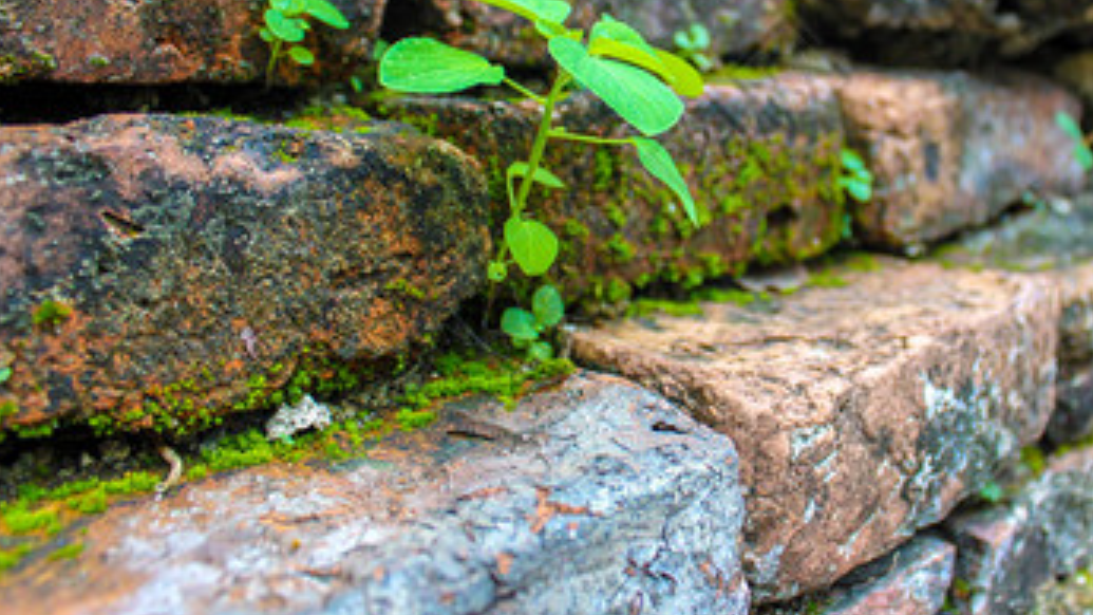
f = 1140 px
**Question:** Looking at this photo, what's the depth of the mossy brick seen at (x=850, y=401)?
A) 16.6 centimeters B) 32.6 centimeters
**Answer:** B

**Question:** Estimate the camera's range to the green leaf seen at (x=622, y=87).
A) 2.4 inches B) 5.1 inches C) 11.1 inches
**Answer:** C

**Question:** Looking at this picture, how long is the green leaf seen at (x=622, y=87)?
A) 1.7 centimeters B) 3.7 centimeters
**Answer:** B

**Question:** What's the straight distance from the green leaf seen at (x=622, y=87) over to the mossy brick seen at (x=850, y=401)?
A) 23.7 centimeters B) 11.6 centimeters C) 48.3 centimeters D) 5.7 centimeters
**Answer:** B

